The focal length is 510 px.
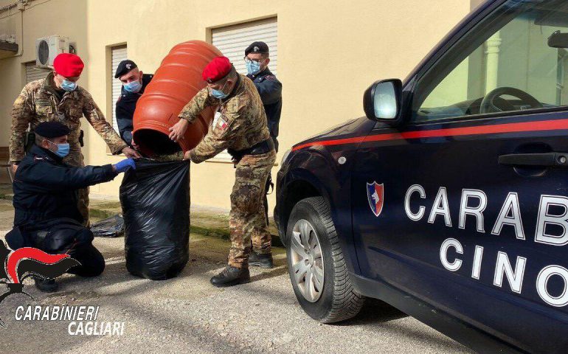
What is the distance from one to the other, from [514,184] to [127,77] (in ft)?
13.0

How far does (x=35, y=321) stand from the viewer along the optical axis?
3357 millimetres

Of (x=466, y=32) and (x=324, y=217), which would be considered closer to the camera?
(x=466, y=32)

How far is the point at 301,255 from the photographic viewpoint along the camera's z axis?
340cm

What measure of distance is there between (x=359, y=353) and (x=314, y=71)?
4321 millimetres

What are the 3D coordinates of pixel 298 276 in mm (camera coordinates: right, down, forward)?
(96, 668, 3398)

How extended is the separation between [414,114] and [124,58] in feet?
25.9

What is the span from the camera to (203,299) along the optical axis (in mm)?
3756

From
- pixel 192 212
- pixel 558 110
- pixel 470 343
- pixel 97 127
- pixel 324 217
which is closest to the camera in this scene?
pixel 558 110

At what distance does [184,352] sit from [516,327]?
179 cm

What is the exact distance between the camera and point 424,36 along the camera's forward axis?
5391 millimetres

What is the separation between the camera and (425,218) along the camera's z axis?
2.19 m

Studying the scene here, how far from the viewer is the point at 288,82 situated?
22.1 feet

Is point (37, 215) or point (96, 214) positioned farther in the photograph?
point (96, 214)

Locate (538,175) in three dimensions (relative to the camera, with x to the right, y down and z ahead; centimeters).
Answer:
(84, 0, 168)

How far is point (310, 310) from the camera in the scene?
128 inches

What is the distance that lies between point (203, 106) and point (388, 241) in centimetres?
200

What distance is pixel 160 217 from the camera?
4008mm

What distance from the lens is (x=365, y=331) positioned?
3121 millimetres

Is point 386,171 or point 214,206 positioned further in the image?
point 214,206

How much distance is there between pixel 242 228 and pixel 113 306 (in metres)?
1.10

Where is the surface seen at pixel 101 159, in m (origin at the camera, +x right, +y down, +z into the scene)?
(-3.47, -0.33, 9.66)

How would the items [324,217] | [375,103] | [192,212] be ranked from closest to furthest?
[375,103] → [324,217] → [192,212]
